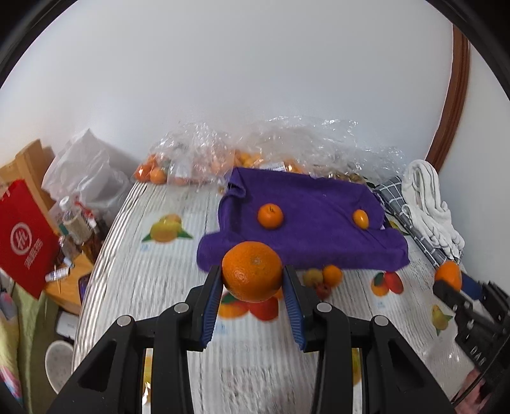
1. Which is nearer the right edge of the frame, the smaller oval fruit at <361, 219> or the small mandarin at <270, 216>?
The smaller oval fruit
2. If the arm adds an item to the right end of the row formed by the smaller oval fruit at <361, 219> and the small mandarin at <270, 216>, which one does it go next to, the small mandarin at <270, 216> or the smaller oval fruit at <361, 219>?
The smaller oval fruit
